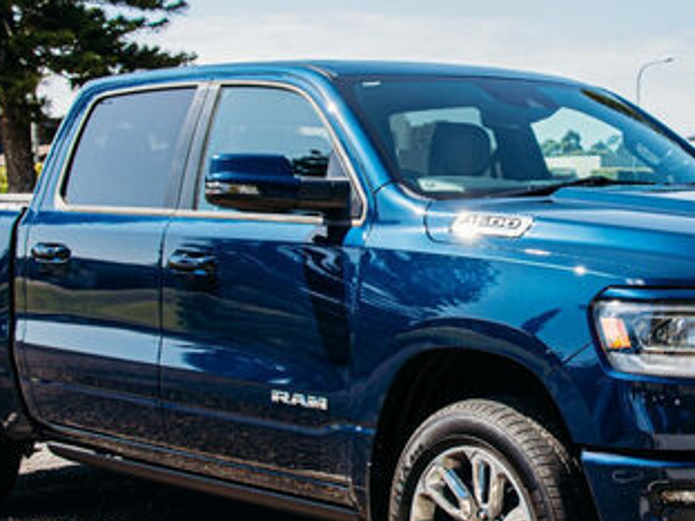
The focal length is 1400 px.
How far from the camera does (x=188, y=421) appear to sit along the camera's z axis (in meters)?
5.39

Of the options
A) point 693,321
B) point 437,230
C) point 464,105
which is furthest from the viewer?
point 464,105

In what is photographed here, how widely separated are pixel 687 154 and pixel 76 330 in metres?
2.67

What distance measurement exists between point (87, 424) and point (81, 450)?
201 millimetres

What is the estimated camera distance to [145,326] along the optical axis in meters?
5.57

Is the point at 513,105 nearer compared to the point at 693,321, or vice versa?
the point at 693,321

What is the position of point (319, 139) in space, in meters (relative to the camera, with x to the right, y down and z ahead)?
(-0.10, -0.45, 5.22)

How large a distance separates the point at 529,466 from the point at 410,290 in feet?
2.46

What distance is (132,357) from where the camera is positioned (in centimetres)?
562

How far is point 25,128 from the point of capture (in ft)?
127

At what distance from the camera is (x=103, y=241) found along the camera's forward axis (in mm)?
5855

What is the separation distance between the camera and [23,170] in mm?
39430

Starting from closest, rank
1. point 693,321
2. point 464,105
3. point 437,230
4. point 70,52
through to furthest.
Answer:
point 693,321, point 437,230, point 464,105, point 70,52

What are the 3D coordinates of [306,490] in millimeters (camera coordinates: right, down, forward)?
(-146, 821, 4987)

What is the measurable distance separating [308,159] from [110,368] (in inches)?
49.4

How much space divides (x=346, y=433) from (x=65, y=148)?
240 cm

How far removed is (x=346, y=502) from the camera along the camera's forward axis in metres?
4.85

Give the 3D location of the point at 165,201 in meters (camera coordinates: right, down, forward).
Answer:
(-0.73, -0.24, 5.70)

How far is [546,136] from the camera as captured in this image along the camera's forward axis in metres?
5.47

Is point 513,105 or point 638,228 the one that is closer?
point 638,228

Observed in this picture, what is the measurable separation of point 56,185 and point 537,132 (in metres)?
2.26

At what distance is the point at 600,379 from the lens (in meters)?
3.93
